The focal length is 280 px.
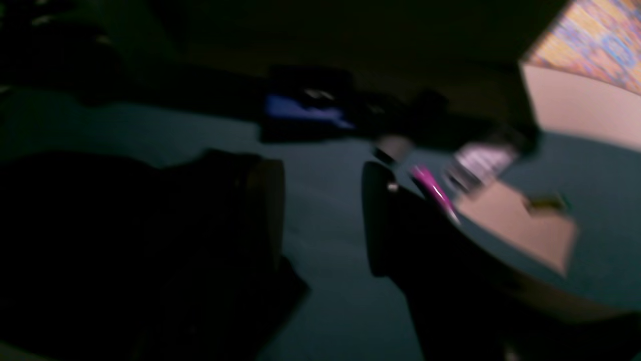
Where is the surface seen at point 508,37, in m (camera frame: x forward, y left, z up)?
(0.397, -0.273, 0.209)

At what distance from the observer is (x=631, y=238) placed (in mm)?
321

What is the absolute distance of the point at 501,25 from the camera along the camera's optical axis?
0.382 m

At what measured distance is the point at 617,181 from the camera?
35.2 centimetres

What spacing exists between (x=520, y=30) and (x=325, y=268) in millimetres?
425

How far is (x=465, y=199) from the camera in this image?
33.1 centimetres

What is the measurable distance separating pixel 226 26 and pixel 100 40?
180 millimetres

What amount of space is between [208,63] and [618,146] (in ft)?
1.926

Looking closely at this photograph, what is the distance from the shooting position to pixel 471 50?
0.416 m

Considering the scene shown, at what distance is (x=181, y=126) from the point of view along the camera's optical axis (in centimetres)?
34.6

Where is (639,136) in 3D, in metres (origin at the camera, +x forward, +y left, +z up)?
(0.384, -0.456, 0.064)

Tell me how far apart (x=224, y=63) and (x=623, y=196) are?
559 mm

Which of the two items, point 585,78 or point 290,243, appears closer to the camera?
point 290,243

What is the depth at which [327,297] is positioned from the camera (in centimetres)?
27.8

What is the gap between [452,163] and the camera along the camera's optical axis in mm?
350

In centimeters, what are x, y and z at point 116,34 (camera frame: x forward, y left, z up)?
(32.2, 24.4, 17.3)

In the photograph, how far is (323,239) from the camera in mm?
302

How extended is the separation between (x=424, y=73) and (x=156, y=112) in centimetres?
37.9

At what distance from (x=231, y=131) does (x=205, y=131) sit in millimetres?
31
